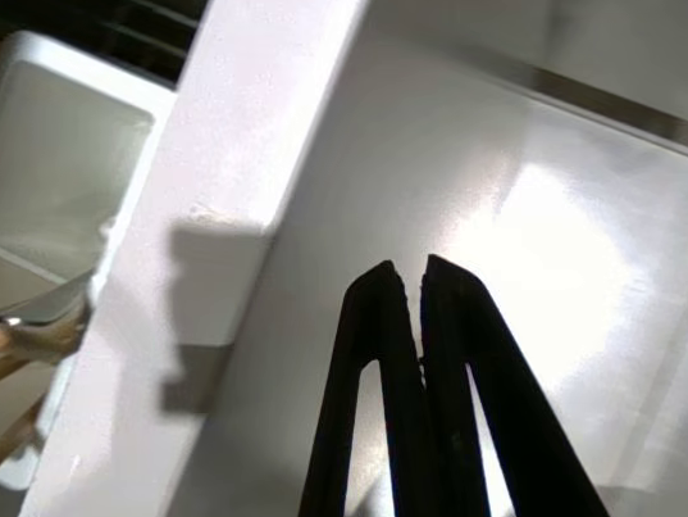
Along the viewing direction, how far away is the spot at pixel <654, 348>?
a) 86 centimeters
b) 128 centimeters
Answer:
a)
Please tell me the depth of the spot at pixel <670, 81> as seen from the camera.
a) 217 centimeters
b) 67 centimeters
c) 120 centimeters
d) 390 centimeters
Answer:
b)
Tell me the distance from the viewpoint to the spot at pixel <577, 250>.
a) 27 centimeters
b) 49 centimeters
c) 88 centimeters
Answer:
c)
What's the z-distance of the spot at pixel <593, 282> from the camera?
a) 50 centimeters
b) 29 centimeters
c) 88 centimeters
Answer:
c)
Based on this photo, what's the distance between the spot at pixel <670, 81> and the spot at pixel <593, 282>?
a) 14 centimeters
b) 27 centimeters
Answer:
b)
